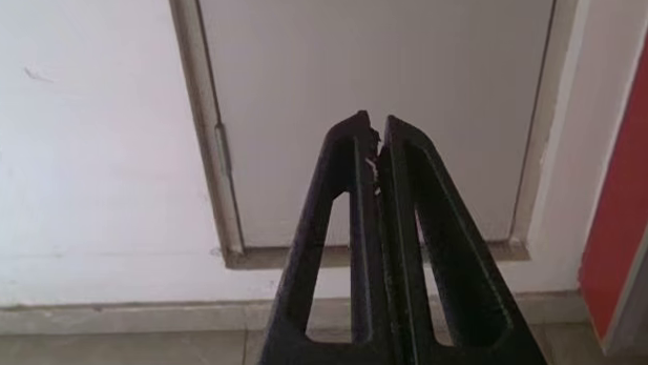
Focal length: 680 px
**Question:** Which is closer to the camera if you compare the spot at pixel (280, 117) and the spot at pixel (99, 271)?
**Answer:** spot at pixel (280, 117)

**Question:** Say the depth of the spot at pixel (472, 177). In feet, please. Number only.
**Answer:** 3.9

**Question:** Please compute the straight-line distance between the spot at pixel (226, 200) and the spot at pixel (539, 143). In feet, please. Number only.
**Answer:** 1.8

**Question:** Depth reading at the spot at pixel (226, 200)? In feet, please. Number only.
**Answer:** 4.0

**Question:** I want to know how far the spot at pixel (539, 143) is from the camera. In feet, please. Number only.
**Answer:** 3.7

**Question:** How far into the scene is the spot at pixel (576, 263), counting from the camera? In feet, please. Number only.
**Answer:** 4.1

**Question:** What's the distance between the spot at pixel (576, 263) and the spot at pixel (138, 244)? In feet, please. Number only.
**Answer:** 2.6

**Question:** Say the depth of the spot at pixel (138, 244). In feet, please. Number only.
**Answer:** 4.1

